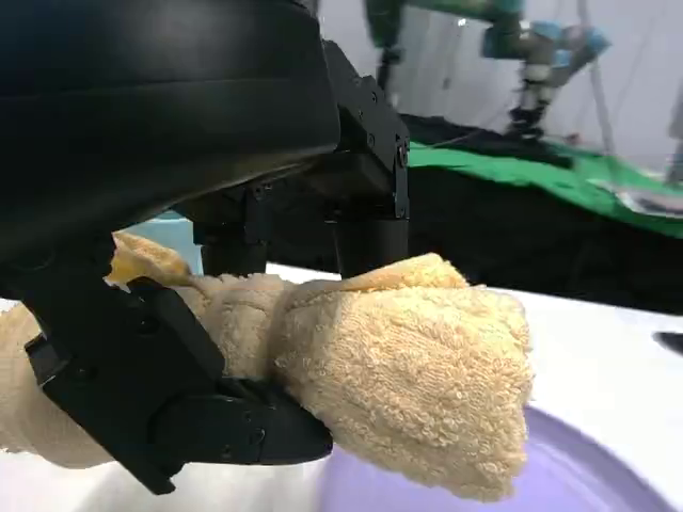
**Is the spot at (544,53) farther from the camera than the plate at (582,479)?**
yes

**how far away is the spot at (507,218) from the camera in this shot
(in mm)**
~752 millimetres

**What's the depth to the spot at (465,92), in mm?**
~1494 millimetres

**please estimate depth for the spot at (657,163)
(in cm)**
~153.3 centimetres

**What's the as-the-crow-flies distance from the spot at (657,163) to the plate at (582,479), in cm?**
~170.6 centimetres

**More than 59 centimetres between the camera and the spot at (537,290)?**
yes

